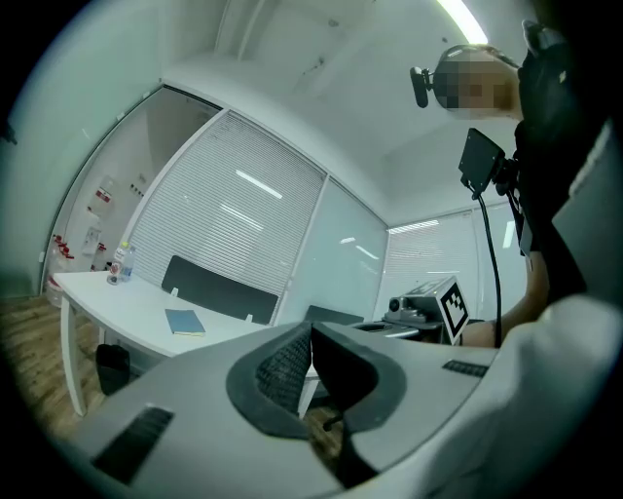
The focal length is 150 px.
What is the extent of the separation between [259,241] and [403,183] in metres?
2.44

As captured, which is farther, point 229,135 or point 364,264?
point 364,264

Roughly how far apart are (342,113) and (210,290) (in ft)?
8.97

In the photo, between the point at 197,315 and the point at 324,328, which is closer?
the point at 324,328

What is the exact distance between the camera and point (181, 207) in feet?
2.66

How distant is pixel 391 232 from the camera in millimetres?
2055

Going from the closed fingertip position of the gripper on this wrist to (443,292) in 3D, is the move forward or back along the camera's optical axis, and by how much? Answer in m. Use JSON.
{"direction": "forward", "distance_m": 0.023}

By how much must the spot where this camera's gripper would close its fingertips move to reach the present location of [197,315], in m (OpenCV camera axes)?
(-0.631, 0.319, 0.545)

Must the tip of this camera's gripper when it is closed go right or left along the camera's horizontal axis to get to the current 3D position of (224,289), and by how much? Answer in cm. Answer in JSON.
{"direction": "left", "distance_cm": 57.7}

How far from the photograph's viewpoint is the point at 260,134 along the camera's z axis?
1171 millimetres

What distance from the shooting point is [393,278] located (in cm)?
173.9

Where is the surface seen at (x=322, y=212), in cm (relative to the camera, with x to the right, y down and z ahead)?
(12.8, -35.2, 144.3)

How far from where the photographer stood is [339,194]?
5.292 feet

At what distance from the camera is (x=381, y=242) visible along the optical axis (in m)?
1.95

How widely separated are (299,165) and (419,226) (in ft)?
5.71

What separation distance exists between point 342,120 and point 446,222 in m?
2.06

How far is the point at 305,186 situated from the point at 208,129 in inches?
40.76

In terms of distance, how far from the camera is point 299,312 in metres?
1.18

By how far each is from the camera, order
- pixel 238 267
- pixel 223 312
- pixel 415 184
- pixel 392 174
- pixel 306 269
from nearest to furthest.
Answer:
pixel 223 312, pixel 238 267, pixel 306 269, pixel 415 184, pixel 392 174

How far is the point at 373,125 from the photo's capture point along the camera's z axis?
6.088 ft

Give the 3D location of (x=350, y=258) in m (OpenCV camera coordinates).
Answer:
(0.454, 0.118, 1.587)

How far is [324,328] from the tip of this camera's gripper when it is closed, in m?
0.02

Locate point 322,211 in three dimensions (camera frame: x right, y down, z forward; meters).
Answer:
(0.129, -0.362, 1.444)

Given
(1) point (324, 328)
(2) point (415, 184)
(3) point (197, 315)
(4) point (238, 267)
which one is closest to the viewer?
(1) point (324, 328)

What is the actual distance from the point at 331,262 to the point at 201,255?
3.634 feet

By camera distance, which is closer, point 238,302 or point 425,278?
point 238,302

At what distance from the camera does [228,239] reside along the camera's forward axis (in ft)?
3.19
